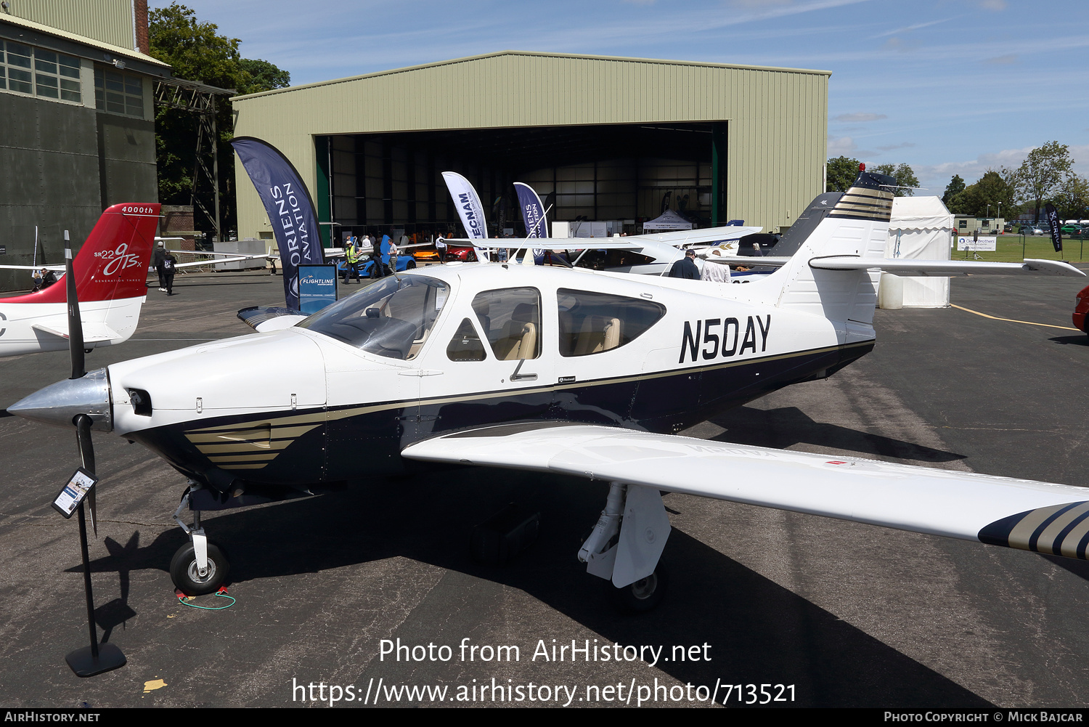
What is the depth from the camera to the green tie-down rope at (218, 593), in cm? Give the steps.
Edges: (179, 601), (235, 598)
True size across the line of sight ~ 36.7 cm
Size in the image = sqrt((235 - 179)**2 + (601 - 598)**2) = 56 px
Focal length ~ 770 px
Depth = focal length * true size / size in the image = 770 * 36.7 / 56 = 504.6 cm
